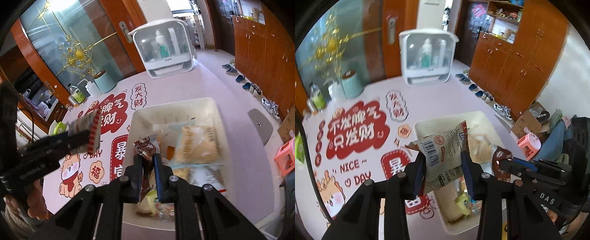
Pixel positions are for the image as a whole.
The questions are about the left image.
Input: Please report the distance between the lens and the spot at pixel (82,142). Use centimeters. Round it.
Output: 13
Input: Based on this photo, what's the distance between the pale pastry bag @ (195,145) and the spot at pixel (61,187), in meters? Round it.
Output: 0.62
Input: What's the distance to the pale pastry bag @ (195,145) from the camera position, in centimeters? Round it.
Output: 23
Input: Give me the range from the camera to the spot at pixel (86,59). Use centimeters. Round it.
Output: 59
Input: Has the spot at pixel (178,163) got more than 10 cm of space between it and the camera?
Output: Yes.
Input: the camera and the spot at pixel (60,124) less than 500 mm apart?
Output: No.
